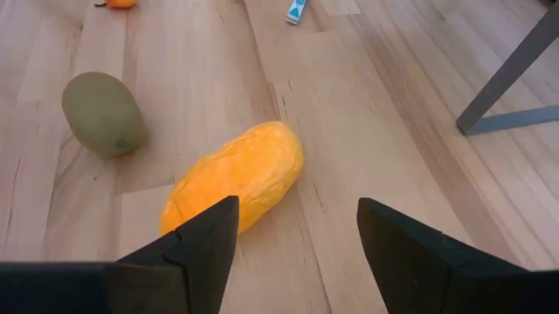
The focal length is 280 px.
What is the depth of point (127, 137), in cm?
21.0
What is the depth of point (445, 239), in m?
0.071
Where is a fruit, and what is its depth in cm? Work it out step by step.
Pixel: (100, 107)
Endpoints: (82, 73), (122, 153)
Apparent size = sqrt((122 - 82)^2 + (153 - 73)^2) = 89 px
Real size ≈ 6.8 cm
Depth = focal length * real size / apparent size = 280 * 6.8 / 89 = 21.4 cm
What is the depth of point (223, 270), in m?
0.085
